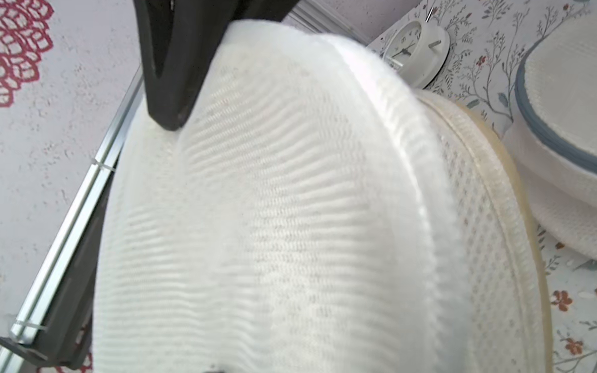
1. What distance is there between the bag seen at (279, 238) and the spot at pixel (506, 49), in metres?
About 0.520 m apart.
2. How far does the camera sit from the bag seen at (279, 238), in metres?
0.080 m, roughly.
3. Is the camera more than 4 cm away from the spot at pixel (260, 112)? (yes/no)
yes
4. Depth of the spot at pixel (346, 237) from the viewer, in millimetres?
Its depth is about 65 mm.
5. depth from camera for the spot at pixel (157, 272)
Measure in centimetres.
It's roughly 12.2 cm from the lens.
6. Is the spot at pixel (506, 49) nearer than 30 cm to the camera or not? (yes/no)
no
